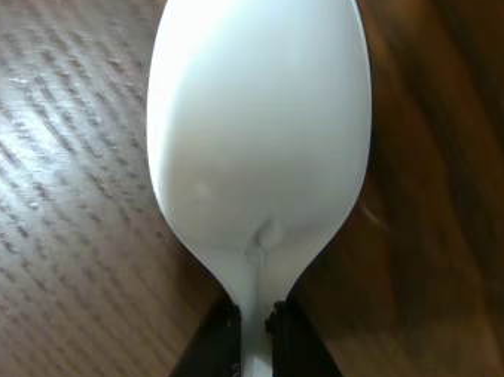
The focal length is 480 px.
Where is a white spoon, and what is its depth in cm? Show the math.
Pixel: (257, 88)
Opposite edges: (149, 158), (366, 158)
Span in pixels = 366 - 149 = 217 px
Actual span ≈ 3.8 cm
Depth = focal length · actual span / span in pixels = 480 · 3.8 / 217 = 8.4 cm
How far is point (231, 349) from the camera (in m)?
0.072
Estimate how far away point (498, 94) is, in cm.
8.3
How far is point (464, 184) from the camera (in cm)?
8.8
